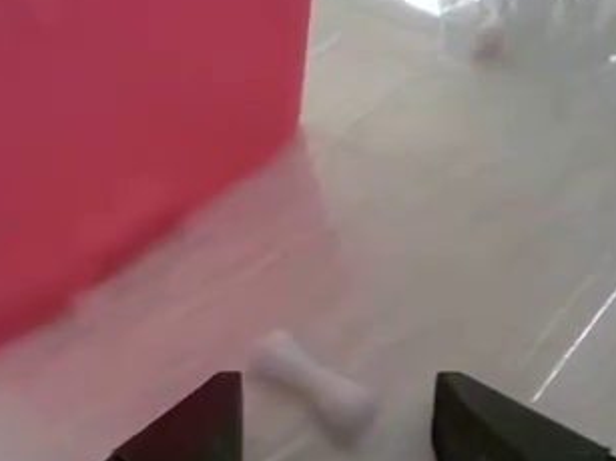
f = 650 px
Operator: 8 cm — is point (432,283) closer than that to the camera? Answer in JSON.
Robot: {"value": false}
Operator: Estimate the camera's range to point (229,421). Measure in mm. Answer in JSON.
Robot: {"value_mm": 85}
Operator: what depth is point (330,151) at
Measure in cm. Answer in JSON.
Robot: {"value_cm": 15.9}
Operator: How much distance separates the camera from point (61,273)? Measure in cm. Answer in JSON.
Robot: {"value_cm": 12.2}
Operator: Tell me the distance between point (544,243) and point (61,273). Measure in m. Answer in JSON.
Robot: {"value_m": 0.095}
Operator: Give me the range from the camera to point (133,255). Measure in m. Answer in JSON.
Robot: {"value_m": 0.136}
